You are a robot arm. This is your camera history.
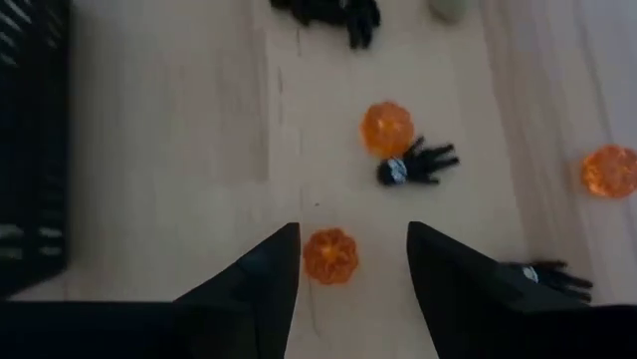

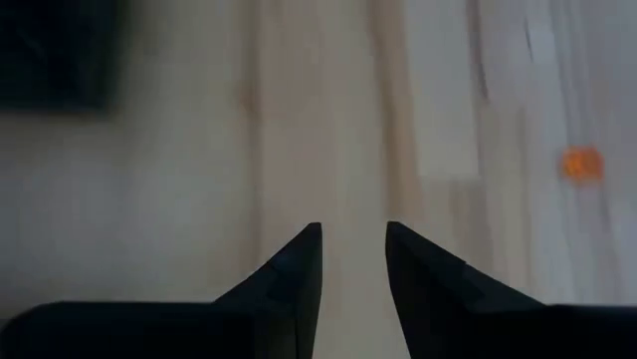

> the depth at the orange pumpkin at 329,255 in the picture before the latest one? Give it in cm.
13.0
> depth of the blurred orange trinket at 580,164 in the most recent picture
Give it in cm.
22.0
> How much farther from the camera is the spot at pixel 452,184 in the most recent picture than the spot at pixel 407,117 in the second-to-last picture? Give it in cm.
5.8
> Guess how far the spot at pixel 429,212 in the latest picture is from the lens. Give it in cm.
19.4
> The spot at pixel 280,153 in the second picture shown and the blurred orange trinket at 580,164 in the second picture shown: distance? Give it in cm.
20.6
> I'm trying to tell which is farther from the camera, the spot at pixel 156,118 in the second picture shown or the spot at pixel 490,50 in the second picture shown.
spot at pixel 490,50 in the second picture shown
